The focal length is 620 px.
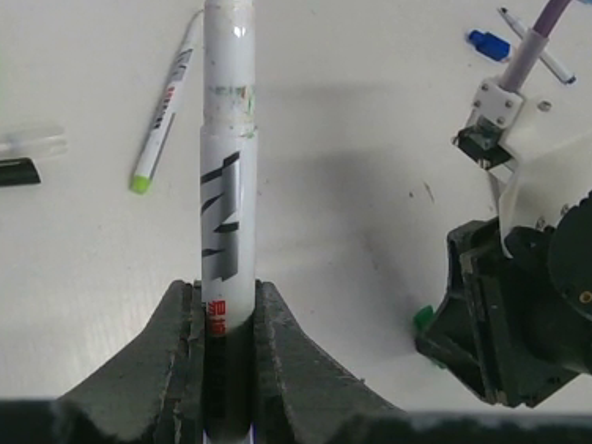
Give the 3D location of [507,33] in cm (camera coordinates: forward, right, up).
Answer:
(52.4, 17.3, 15.5)

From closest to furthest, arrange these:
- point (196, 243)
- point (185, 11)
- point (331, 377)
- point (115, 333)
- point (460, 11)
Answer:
1. point (331, 377)
2. point (115, 333)
3. point (196, 243)
4. point (185, 11)
5. point (460, 11)

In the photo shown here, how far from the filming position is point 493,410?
0.431m

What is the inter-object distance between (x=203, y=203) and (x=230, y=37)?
2.8cm

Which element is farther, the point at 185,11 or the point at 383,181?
the point at 383,181

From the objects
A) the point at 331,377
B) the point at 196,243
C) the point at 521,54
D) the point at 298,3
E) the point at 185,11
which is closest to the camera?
the point at 331,377

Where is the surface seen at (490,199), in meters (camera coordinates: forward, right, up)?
(0.478, 0.144, 0.017)

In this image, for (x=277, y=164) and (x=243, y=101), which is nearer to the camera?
(x=243, y=101)

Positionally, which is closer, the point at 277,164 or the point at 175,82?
the point at 175,82

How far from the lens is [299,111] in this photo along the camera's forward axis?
41.8 cm

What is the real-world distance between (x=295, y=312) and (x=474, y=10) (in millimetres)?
298

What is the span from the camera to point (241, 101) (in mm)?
99

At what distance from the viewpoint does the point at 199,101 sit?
1.264 feet

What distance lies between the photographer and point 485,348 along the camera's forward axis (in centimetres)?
33.5

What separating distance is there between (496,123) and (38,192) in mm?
240

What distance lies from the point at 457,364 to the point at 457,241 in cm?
9.5

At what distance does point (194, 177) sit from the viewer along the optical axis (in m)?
0.373

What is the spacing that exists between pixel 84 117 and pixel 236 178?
0.274 meters

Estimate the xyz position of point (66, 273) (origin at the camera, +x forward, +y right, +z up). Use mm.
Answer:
(328, -126, -28)

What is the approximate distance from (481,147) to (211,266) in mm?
228

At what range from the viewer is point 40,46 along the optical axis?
34.5 centimetres

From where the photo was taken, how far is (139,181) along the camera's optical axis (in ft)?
1.145

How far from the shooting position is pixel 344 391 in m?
0.083
